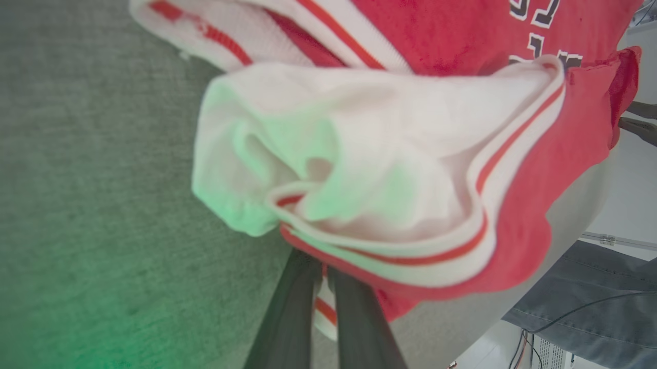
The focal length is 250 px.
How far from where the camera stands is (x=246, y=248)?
7.4 cm

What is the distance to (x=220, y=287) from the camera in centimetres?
7.2

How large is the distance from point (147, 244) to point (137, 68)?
41 millimetres

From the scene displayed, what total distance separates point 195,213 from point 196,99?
2.8 cm

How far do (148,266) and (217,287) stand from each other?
19mm

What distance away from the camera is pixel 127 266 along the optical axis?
5.9cm

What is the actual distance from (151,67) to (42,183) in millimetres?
33

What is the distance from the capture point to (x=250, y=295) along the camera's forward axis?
0.077 m

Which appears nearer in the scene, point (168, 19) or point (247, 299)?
point (168, 19)

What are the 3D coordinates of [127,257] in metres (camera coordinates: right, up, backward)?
(-0.047, -0.019, -0.059)

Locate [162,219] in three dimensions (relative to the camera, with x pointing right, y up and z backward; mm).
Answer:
(-40, -10, -61)

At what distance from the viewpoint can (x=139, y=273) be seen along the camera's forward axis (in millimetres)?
61

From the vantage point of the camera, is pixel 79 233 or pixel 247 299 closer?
pixel 79 233

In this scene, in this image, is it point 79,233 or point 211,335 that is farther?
point 211,335

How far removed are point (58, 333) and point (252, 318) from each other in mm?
46

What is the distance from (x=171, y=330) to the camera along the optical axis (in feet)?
0.219

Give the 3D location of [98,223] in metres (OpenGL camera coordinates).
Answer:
(-0.051, -0.010, -0.055)

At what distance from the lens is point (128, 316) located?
61 mm

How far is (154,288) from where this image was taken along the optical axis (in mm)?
63

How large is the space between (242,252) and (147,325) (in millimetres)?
29

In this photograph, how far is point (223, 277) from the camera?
0.071 meters
